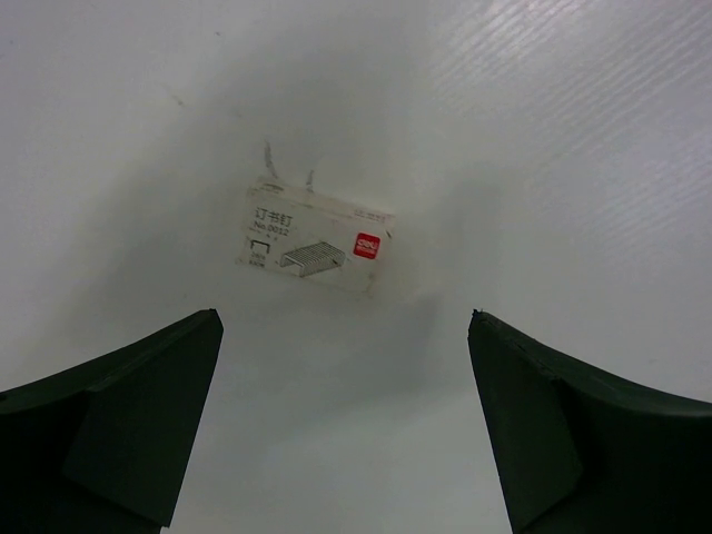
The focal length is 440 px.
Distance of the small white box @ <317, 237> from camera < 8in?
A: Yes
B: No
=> A: Yes
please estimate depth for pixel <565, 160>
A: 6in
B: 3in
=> A: 6in
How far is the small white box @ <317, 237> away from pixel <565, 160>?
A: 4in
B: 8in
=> A: 4in
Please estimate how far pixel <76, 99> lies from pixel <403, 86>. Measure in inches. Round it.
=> 5in
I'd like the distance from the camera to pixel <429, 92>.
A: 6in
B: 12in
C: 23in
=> A: 6in
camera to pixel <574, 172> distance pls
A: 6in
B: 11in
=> A: 6in
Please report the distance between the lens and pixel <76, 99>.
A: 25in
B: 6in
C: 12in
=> B: 6in
